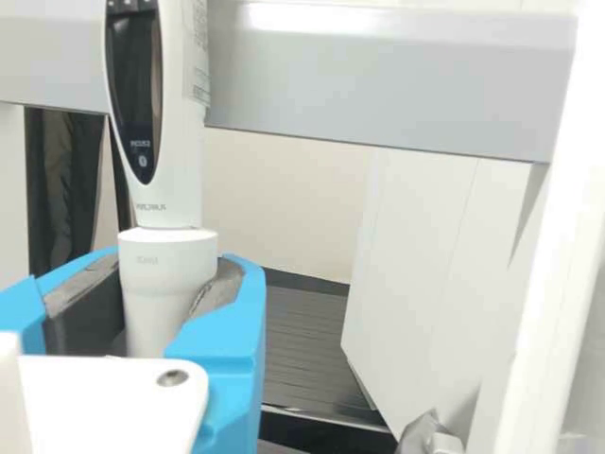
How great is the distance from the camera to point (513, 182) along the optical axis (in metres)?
0.249

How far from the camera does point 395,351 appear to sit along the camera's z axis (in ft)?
1.246

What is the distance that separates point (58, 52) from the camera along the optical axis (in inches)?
7.42

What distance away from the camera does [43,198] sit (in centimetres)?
110.8

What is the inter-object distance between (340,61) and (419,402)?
28.5 centimetres

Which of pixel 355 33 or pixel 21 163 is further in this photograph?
pixel 21 163

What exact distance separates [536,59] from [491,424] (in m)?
0.140

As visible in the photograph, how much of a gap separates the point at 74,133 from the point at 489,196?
105.3 centimetres

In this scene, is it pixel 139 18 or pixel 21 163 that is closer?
pixel 139 18

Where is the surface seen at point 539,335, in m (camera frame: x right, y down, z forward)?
(0.084, 0.039, 0.150)

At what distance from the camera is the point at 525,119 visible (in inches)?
5.88

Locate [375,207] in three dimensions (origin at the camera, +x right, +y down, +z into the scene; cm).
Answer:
(7.2, -2.0, 42.8)

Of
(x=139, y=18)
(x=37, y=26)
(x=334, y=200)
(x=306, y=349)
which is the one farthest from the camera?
(x=334, y=200)

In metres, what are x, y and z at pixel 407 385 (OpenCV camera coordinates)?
(0.087, 0.137, 0.357)

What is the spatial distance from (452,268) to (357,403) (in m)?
0.260

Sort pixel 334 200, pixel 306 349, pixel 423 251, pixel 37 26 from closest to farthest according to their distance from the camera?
pixel 37 26
pixel 423 251
pixel 306 349
pixel 334 200

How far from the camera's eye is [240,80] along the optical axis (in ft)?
0.560

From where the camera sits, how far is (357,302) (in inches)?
18.43

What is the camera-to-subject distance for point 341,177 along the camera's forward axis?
0.940 metres

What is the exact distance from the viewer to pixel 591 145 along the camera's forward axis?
14.2 centimetres

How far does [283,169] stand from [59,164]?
58.7 centimetres

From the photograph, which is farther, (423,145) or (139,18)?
(423,145)

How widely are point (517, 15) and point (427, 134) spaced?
48 millimetres
